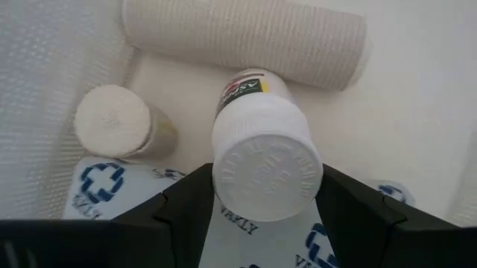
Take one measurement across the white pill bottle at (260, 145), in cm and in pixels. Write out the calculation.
Actual span ≈ 3.9 cm
Opposite edges: (213, 146), (313, 144)
Apparent span = √((313 - 213)² + (146 - 144)²) = 100 px
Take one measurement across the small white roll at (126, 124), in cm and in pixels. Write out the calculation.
Actual span ≈ 4.1 cm
Opposite edges: (119, 158), (133, 93)
Apparent span = √((133 - 119)² + (158 - 93)²) = 66 px
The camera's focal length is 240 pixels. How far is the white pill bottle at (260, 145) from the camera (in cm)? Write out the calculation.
Depth = focal length × actual span / apparent span = 240 × 3.9 / 100 = 9.4 cm
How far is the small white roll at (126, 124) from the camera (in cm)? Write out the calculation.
Depth = focal length × actual span / apparent span = 240 × 4.1 / 66 = 14.9 cm
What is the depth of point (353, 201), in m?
0.079
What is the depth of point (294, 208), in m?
0.100
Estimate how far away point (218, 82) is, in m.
0.192
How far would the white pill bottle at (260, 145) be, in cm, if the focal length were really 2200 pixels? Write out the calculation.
Depth = focal length × actual span / apparent span = 2200 × 3.9 / 100 = 85.8 cm
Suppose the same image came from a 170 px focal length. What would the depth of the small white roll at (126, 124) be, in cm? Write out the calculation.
Depth = focal length × actual span / apparent span = 170 × 4.1 / 66 = 10.6 cm
